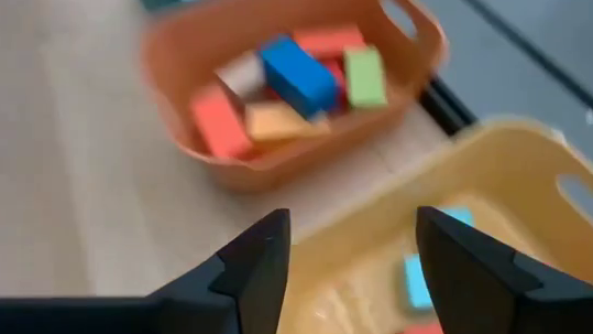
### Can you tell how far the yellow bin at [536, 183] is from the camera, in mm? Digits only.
220

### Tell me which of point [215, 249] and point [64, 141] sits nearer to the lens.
point [215, 249]

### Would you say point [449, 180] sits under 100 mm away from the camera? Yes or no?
No.

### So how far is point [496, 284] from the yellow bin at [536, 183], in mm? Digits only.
198

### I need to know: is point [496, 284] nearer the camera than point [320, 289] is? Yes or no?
Yes.

